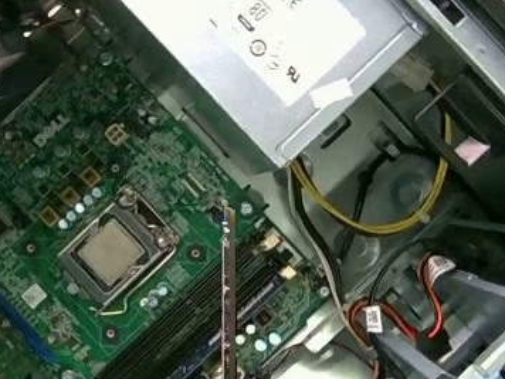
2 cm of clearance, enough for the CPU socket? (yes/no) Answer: no
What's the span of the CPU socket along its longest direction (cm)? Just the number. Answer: 6.8
